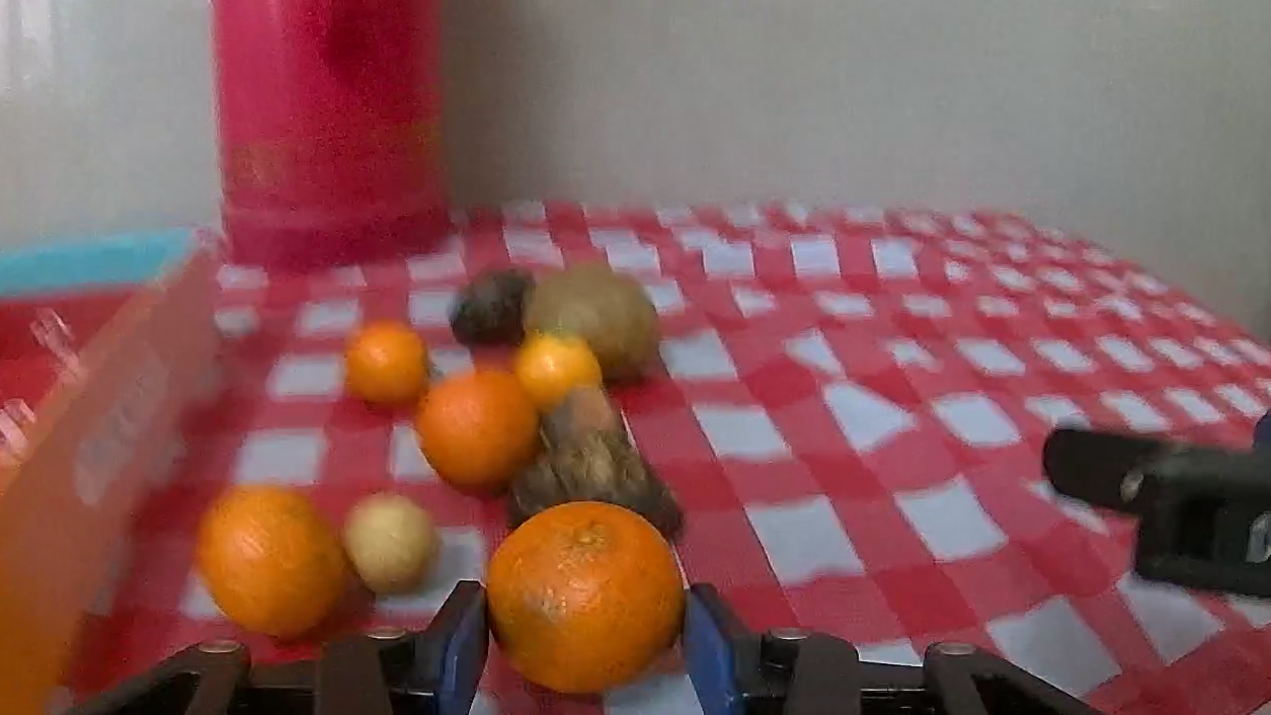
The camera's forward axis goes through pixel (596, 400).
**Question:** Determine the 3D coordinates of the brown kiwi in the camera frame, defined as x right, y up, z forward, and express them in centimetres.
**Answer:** (0.2, 3.6, 28.7)

